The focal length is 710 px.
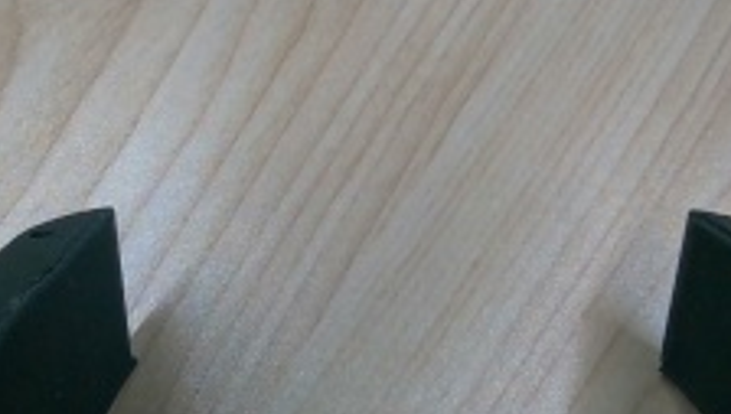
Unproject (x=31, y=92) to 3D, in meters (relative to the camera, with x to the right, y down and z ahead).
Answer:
(-0.058, -0.020, 0.123)

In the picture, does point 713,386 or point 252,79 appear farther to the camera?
point 252,79

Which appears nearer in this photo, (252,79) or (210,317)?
(210,317)

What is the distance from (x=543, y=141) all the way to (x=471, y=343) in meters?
0.039

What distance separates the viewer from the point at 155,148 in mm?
118

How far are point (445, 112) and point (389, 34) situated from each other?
20 millimetres

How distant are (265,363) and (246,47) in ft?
0.194

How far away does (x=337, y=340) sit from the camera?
10.3 cm

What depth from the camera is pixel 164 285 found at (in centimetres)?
10.6

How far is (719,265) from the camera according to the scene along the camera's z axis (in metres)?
0.083

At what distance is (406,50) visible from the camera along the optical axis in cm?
13.0

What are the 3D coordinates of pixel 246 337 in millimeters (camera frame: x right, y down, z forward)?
(-17, 19, 102)

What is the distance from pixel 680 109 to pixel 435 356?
64 millimetres

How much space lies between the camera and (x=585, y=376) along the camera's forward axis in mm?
101

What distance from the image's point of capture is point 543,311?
0.106m

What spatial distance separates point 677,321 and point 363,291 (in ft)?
0.142

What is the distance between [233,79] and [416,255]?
0.046m

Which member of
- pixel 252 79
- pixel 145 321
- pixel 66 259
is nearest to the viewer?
pixel 66 259

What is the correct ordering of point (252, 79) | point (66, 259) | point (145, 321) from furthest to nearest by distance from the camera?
point (252, 79)
point (145, 321)
point (66, 259)

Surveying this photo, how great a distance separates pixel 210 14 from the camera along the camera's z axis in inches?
5.23

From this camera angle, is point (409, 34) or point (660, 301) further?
point (409, 34)

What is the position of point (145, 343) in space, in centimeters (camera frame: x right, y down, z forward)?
(-3.2, 2.0, 10.1)

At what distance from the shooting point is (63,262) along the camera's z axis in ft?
0.247
